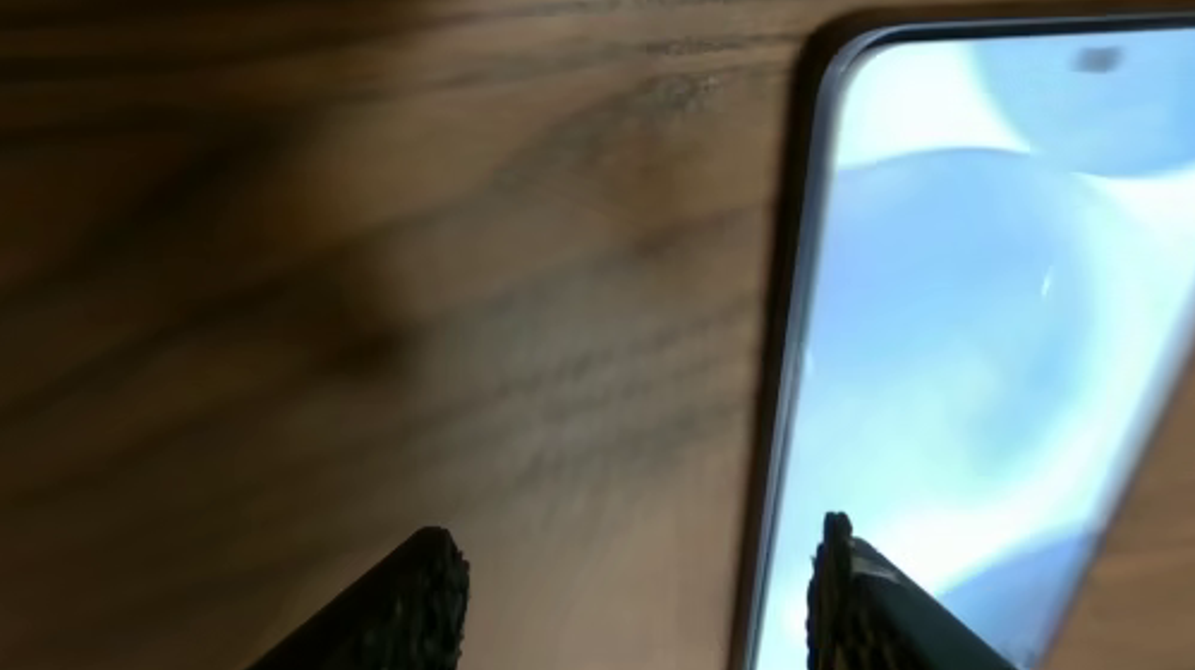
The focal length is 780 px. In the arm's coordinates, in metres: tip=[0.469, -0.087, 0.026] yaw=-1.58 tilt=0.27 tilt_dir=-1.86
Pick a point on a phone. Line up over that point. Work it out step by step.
Phone: at (1038, 171)
Where the gripper would land: (597, 430)
Offset right in the image ≈ 0.060 m
Offset up in the image ≈ 0.040 m
Image right, in the arm's axes = (cos(yaw), sin(yaw)) = (cos(-1.58), sin(-1.58)) = (-0.009, -1.000)
Image up, in the arm's axes = (-sin(yaw), cos(yaw)) = (1.000, -0.009)
Move = offset right · image right + offset up · image up = 0.060 · (-0.009, -1.000) + 0.040 · (1.000, -0.009) = (0.039, -0.060) m
Target = tip + move = (0.469, -0.087) + (0.039, -0.060) = (0.508, -0.147) m
Length of the move = √(0.039² + (-0.060)²) = 0.072 m
Lined up before moving (within 0.02 m)? 0.072 ≥ 0.02, so no
